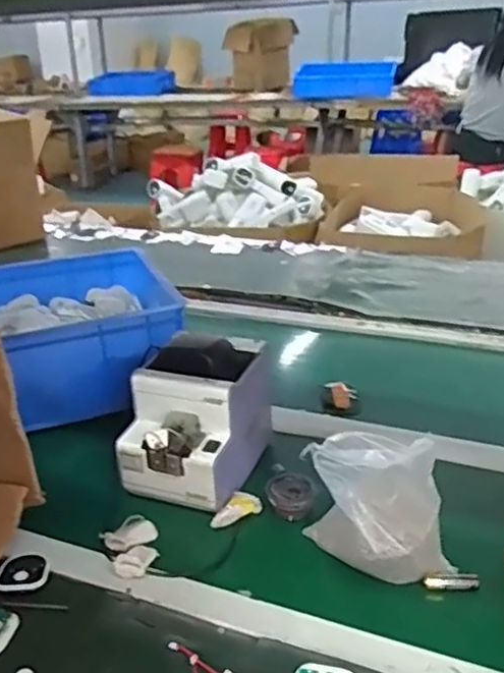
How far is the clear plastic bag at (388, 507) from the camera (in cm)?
62.7
